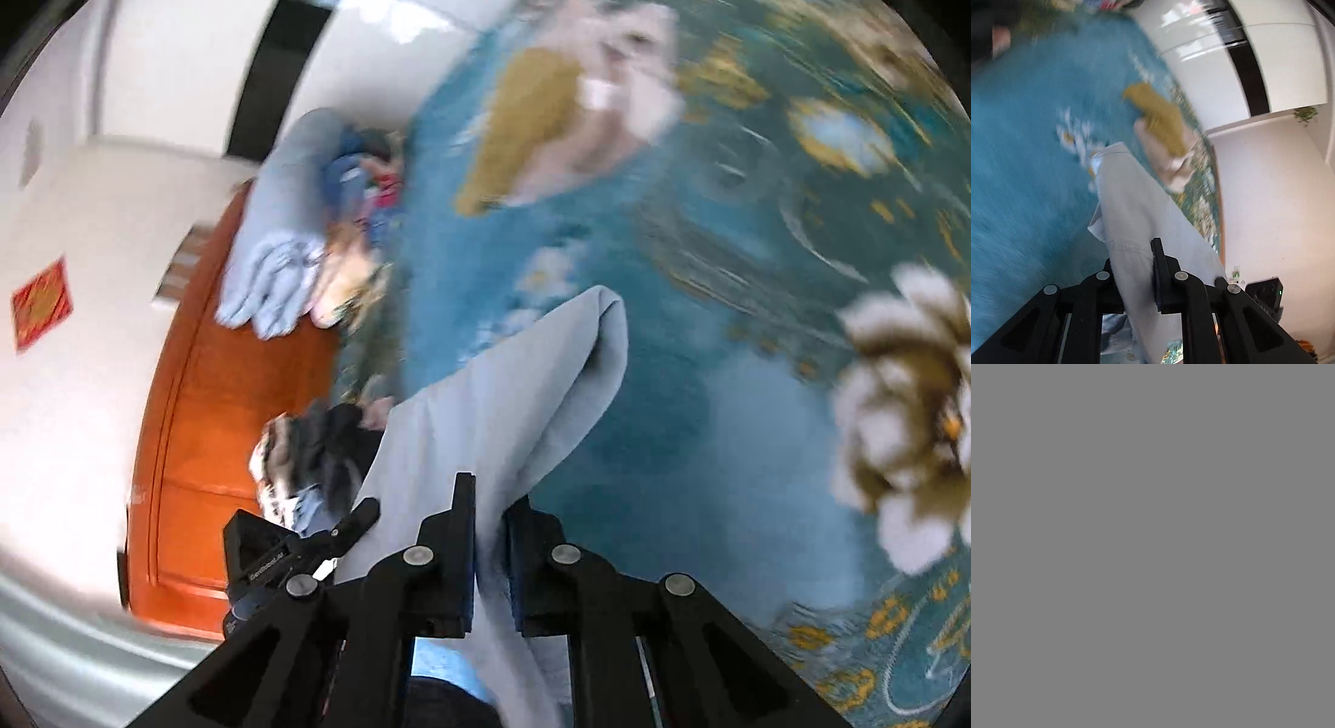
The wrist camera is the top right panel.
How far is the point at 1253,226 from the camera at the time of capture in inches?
59.75

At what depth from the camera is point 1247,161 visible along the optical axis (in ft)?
4.987

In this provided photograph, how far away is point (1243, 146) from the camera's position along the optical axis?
1.520 metres

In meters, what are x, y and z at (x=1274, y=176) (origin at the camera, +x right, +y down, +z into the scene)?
(1.228, -0.082, 1.423)

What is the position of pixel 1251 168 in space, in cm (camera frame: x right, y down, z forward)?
(98.6, -14.9, 150.9)

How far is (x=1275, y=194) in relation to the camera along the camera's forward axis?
1421mm

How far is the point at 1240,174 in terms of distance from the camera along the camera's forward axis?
1552 mm

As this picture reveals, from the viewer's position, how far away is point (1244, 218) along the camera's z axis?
156.2 cm

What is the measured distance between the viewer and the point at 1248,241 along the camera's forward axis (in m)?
1.541

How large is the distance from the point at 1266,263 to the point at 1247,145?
1.276 metres

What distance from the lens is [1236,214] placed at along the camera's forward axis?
62.63 inches

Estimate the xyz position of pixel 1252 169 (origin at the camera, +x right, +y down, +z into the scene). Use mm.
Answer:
(992, -143, 1507)

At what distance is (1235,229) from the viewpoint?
5.259ft
